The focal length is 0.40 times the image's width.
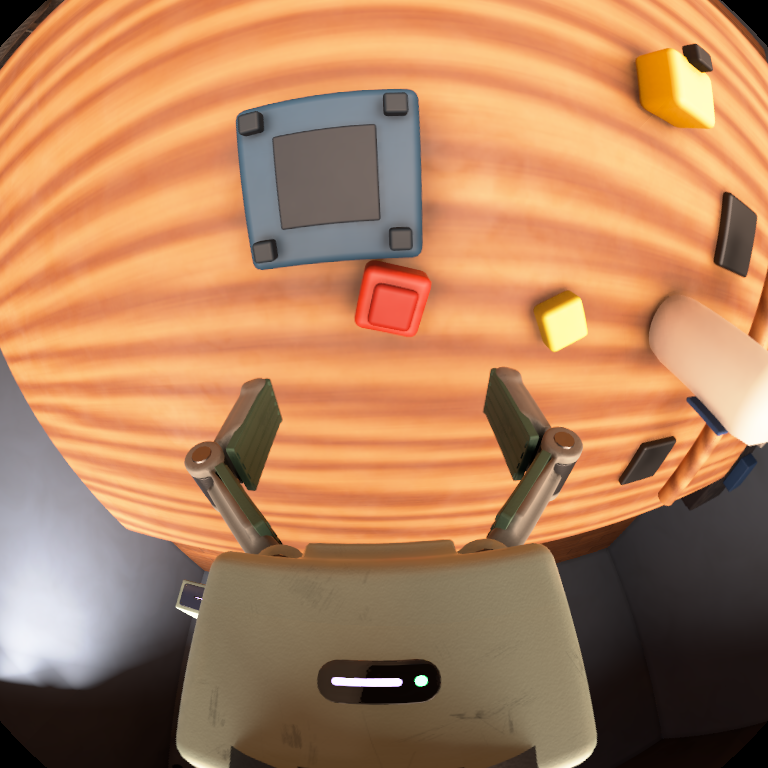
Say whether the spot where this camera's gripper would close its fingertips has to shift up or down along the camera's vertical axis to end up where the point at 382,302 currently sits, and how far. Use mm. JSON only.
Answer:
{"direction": "up", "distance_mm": 53}

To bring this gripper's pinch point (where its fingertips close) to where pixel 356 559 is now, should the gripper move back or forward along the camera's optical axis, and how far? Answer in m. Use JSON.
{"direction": "back", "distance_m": 0.082}

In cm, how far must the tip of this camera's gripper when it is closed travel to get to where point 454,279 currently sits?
11.7

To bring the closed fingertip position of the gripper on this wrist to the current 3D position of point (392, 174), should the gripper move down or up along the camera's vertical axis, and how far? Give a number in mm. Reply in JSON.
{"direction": "up", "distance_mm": 112}

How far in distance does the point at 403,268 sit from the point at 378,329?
0.044m

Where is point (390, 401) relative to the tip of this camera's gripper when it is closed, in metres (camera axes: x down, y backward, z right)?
(0.011, -0.131, 0.007)

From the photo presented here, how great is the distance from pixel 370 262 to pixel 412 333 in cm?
5.5

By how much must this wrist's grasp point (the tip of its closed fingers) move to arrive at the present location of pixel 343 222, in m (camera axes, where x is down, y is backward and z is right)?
(-0.089, -0.009, -0.020)

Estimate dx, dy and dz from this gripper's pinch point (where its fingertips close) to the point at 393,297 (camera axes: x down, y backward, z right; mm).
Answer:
(-56, -42, 7)

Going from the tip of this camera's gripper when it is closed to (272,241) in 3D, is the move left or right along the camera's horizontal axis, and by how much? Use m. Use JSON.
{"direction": "left", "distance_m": 0.058}

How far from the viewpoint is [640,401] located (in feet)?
0.909

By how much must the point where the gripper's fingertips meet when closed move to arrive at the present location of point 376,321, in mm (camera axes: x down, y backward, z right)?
(-43, -51, -3)

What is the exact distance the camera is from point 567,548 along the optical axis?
238.2 centimetres

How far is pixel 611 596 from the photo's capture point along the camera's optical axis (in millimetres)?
2107

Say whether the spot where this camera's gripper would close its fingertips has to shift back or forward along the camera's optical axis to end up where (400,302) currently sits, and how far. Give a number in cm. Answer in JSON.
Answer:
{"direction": "forward", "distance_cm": 4.4}

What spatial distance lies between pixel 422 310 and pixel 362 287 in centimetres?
4.1

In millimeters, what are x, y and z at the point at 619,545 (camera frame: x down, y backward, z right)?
(1805, -2395, 2632)

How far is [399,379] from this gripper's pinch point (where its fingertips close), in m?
0.119

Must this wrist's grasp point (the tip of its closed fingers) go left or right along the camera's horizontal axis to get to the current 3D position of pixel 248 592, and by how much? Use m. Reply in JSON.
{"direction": "left", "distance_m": 0.024}

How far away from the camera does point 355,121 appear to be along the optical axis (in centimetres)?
11.5
